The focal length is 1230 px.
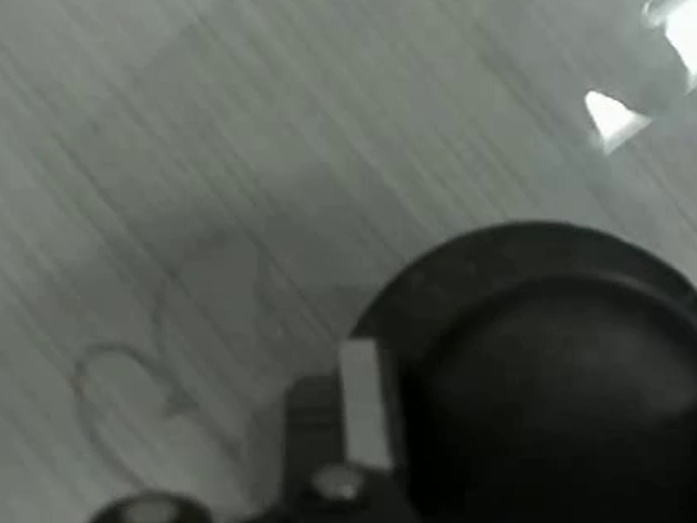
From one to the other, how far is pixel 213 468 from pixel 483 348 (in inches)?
2.90

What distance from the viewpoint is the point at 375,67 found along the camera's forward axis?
21.9cm

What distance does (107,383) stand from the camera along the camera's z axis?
214mm

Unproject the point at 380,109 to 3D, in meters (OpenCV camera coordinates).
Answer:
(0.006, -0.027, 0.218)

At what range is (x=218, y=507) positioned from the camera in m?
0.214

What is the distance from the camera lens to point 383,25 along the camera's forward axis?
21.9cm

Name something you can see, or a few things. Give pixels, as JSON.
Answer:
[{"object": "glass lid", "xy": [199, 99]}]

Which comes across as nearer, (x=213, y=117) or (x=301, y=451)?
(x=301, y=451)

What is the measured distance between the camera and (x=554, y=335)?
0.159 meters

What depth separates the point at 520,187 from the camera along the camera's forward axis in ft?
0.720

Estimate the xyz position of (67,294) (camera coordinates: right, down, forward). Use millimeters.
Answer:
(-49, 6, 214)

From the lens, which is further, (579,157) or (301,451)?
(579,157)

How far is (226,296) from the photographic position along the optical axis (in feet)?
0.707

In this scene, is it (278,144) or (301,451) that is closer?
(301,451)

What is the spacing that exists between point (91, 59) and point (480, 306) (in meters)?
0.093

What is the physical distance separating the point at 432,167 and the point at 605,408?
73 mm

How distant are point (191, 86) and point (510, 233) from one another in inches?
2.82

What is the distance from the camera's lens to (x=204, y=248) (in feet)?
0.707
